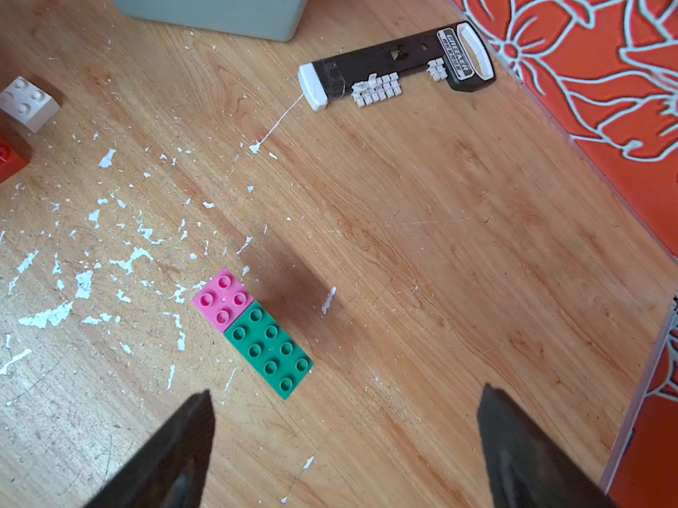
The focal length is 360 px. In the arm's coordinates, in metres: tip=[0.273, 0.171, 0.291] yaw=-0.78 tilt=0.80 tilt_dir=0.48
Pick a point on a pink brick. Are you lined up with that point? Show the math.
Pink brick: pixel (223, 296)
Going straight down, the gripper lands at: (276, 353)
Gap right in the picture ≈ -0.040 m
Gap up in the picture ≈ 0.036 m
Picture right, in the arm's axes = (cos(yaw), sin(yaw)) = (cos(-0.78), sin(-0.78)) = (0.711, -0.703)
Picture up, in the arm's axes = (-sin(yaw), cos(yaw)) = (0.703, 0.711)
Move = gap right × picture right + gap up × picture up = -0.040 × (0.711, -0.703) + 0.036 × (0.703, 0.711) = (-0.003, 0.054) m
Goal = tip + move = (0.273, 0.171) + (-0.003, 0.054) = (0.270, 0.225) m
Length of the move = √((-0.003)² + 0.054²) = 0.054 m
Lined up (within 0.02 m)? 0.054 ≥ 0.02, so no
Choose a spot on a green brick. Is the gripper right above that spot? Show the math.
Green brick: pixel (270, 349)
Going straight down, the gripper lands at: (276, 353)
Gap right in the picture ≈ -0.004 m
Gap up in the picture ≈ 0.003 m
Picture right, in the arm's axes = (cos(yaw), sin(yaw)) = (cos(-0.78), sin(-0.78)) = (0.711, -0.703)
Picture up, in the arm's axes = (-sin(yaw), cos(yaw)) = (0.703, 0.711)
Move = gap right × picture right + gap up × picture up = -0.004 × (0.711, -0.703) + 0.003 × (0.703, 0.711) = (-0.001, 0.005) m
Goal = tip + move = (0.273, 0.171) + (-0.001, 0.005) = (0.272, 0.176) m
Length of the move = √((-0.001)² + 0.005²) = 0.005 m
Lined up (within 0.02 m)? 0.005 < 0.02, so yes
